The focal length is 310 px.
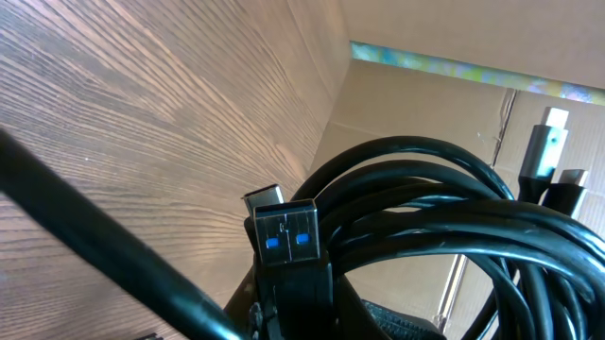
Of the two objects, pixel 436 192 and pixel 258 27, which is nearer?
pixel 436 192

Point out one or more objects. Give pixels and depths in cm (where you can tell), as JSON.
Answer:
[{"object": "cables", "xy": [425, 216]}, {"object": "cardboard wall", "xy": [425, 28], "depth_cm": 70.3}, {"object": "blue-cored USB plug", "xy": [288, 237], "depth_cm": 7.9}, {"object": "silver plug", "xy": [546, 150]}]

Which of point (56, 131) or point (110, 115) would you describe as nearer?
point (56, 131)

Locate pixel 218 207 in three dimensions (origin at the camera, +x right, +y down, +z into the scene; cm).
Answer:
(-14.4, 6.2, 52.1)

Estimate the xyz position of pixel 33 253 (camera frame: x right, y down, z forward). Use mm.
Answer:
(-245, 75, 276)

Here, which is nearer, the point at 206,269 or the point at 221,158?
the point at 221,158

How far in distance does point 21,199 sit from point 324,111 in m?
0.82

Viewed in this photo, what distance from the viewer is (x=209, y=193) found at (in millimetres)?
487

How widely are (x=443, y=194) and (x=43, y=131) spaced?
1.007 ft

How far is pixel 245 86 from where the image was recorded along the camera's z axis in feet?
1.59

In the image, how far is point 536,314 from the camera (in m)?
0.11

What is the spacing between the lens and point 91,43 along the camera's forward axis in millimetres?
266

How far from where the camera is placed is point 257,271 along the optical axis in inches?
3.10

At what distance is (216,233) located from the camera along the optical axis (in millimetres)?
543

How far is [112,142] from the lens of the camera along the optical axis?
12.31 inches

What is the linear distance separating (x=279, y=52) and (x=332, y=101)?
36.1 cm

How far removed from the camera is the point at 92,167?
30.0 cm

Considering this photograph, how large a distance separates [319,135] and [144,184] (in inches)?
22.44
